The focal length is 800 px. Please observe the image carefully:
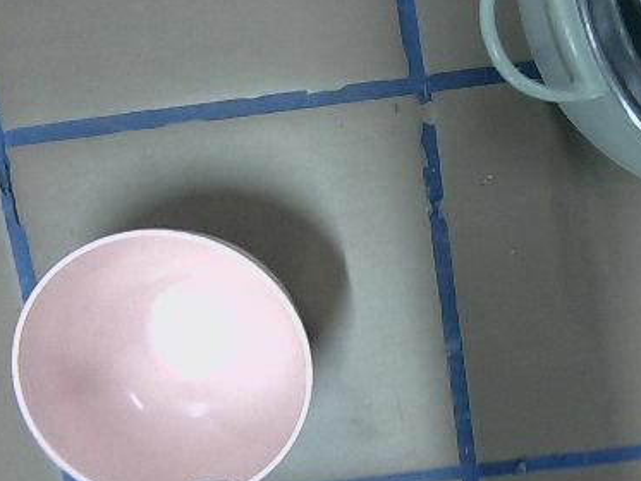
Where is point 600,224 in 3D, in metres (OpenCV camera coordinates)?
(0.161, -0.009, 0.444)

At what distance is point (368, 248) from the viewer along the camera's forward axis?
459mm

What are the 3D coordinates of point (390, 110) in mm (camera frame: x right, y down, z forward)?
(39, -72, 441)

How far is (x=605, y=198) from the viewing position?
0.441m

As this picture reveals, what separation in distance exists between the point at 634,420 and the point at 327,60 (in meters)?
0.280

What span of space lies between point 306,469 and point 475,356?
0.124 m

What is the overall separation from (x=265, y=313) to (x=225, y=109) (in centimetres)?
11.7

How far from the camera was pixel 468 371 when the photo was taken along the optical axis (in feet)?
1.542

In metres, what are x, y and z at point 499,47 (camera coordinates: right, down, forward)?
(0.072, -0.078, 0.313)

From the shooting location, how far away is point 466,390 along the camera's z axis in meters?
0.473

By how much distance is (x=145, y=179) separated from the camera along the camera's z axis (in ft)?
1.516

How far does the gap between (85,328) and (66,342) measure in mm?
13

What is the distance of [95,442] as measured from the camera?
44.2 cm

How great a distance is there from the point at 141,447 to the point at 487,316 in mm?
207

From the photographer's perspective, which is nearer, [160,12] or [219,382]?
[160,12]

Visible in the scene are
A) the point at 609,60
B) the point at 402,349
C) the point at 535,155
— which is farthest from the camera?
the point at 402,349

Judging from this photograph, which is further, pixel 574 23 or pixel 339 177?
pixel 339 177

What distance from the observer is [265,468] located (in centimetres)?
41.3

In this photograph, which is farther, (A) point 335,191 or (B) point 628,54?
(A) point 335,191

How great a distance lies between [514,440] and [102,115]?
30.5 cm

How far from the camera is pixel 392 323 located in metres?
0.468

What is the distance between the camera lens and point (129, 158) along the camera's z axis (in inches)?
18.13

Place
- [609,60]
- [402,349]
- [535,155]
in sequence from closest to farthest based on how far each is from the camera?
[609,60]
[535,155]
[402,349]
